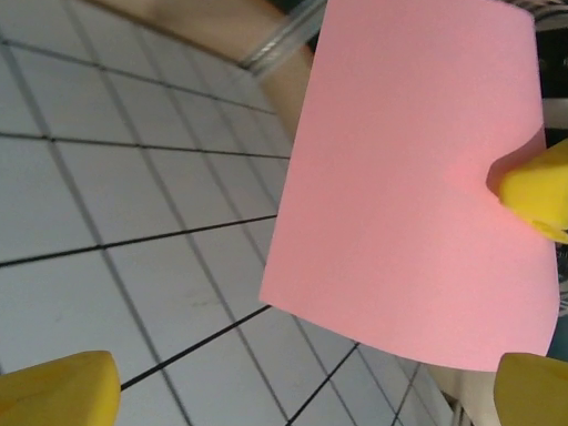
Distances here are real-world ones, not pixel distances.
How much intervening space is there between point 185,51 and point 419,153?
0.53 meters

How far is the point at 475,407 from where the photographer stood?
0.74 meters

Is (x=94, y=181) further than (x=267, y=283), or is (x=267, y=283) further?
(x=94, y=181)

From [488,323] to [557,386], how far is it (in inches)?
7.49

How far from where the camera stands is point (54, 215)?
0.32 m

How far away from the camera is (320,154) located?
9.24 inches

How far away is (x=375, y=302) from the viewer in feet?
0.83

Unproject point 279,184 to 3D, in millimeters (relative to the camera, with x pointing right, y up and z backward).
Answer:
(-7, 42, -658)

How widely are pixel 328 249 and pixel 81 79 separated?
0.32 metres

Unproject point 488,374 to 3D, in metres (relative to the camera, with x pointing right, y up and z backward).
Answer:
(0.351, -0.277, -0.735)

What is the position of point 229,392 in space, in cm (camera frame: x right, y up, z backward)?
(-4.5, -14.6, -35.7)

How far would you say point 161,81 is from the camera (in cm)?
54.9

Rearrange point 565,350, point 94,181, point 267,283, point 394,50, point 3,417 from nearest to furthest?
point 3,417
point 394,50
point 267,283
point 94,181
point 565,350

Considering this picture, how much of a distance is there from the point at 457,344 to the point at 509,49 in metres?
0.16

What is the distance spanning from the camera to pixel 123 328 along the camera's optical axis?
1.027 ft

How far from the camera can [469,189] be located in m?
0.22

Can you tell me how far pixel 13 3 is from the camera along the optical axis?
411 mm

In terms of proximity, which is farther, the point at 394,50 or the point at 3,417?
the point at 394,50

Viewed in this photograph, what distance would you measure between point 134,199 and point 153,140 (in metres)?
0.10

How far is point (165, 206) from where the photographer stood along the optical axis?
42.2 centimetres

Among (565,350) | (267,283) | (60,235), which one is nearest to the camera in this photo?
(267,283)

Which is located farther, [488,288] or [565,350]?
[565,350]

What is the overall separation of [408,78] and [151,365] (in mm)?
256
